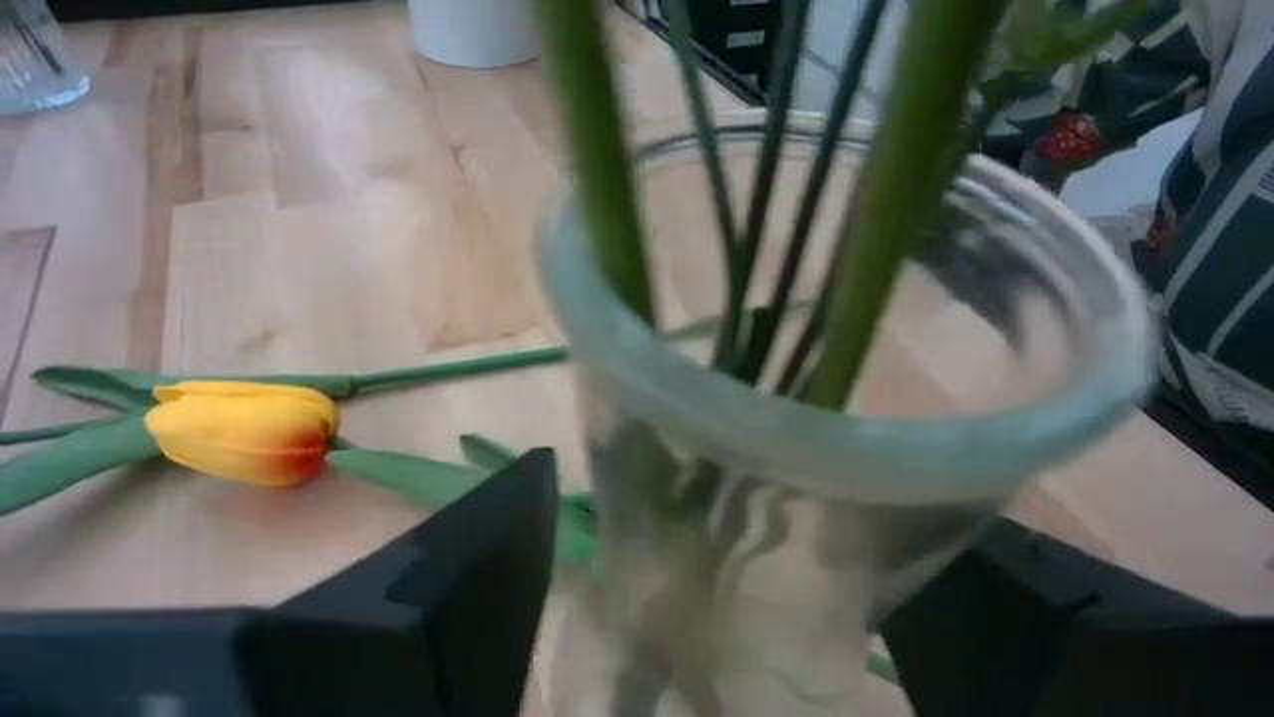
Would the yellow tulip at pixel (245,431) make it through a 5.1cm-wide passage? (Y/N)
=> Y
